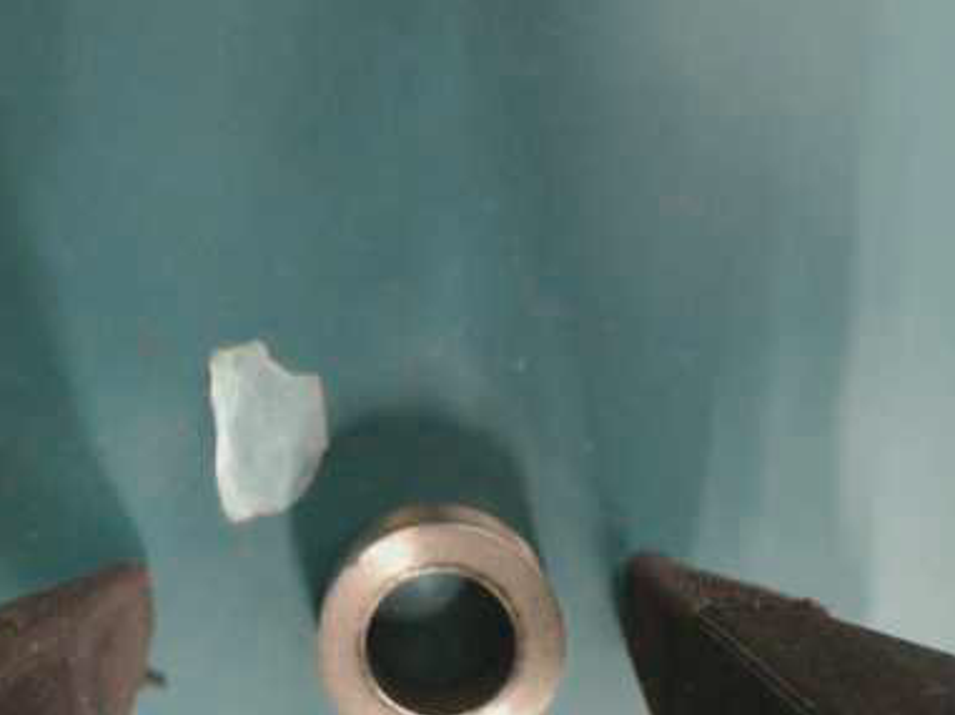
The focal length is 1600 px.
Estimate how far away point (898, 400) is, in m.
0.146
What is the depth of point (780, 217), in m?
0.142
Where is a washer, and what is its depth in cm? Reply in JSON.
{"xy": [437, 633], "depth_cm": 15.1}
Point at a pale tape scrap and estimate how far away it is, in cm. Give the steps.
Position in the image: (269, 430)
Edge pixels: (263, 344), (276, 514)
Apparent span = sqrt((276 - 263)^2 + (514 - 344)^2) = 170 px
True span ≈ 1.6 cm
Depth = focal length * true span / apparent span = 1600 * 1.6 / 170 = 15.1 cm
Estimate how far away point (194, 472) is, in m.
0.145
